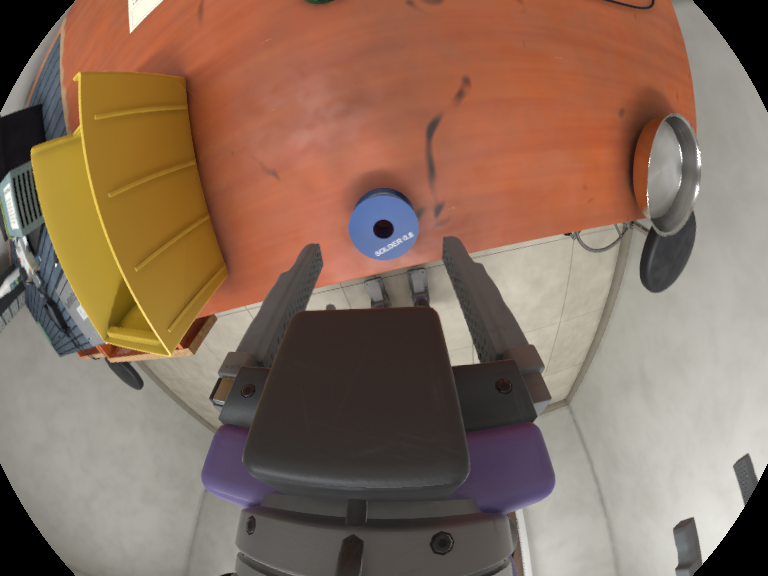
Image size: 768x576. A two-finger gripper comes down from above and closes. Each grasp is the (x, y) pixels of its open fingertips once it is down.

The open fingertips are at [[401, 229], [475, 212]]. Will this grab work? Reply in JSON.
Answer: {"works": false, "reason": "finger_hits_object"}

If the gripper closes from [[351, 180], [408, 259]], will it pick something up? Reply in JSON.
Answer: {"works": true}

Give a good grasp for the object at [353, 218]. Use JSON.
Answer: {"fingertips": [[339, 219], [428, 223]]}

